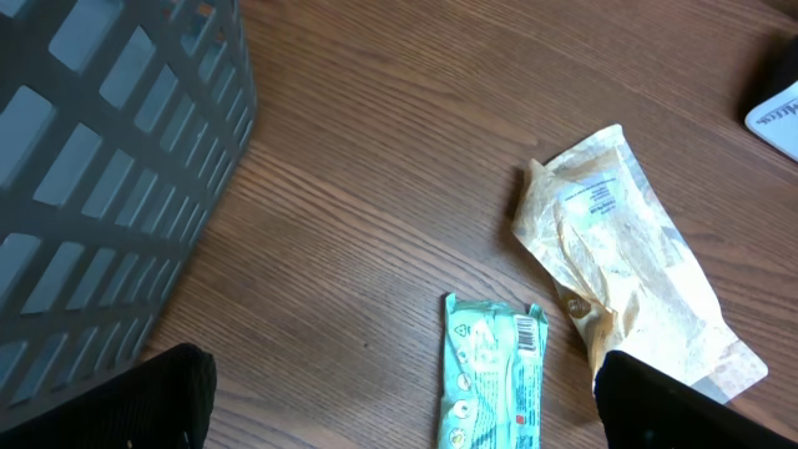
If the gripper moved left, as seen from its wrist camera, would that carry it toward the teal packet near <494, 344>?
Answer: No.
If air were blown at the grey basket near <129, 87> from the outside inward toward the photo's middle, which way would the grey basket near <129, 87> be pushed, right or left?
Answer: Right.
